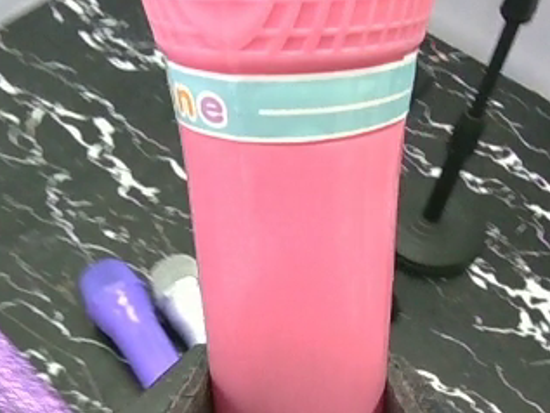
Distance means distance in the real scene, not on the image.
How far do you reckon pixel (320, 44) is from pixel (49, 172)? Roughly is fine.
I'd say 594 mm.
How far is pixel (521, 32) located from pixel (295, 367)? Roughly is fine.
Close to 741 mm.
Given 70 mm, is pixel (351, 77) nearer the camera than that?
No.
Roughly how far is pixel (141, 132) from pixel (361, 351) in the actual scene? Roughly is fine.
Around 594 mm.
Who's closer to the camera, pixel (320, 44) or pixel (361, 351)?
Pixel (320, 44) is the nearer one.
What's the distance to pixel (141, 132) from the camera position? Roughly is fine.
679 mm from the camera.
